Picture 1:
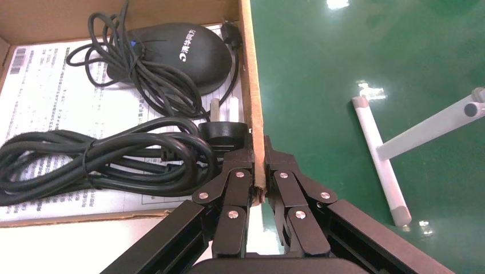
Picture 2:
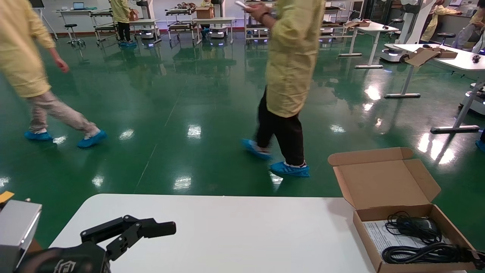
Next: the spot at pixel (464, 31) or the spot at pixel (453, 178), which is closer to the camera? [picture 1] spot at pixel (453, 178)
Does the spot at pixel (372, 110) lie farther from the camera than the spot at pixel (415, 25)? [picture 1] nope
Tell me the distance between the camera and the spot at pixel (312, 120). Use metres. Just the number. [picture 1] 0.959
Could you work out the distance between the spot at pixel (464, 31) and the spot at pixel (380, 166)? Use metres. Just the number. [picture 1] 0.857
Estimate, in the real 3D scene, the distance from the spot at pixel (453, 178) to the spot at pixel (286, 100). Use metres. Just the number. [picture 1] 0.680
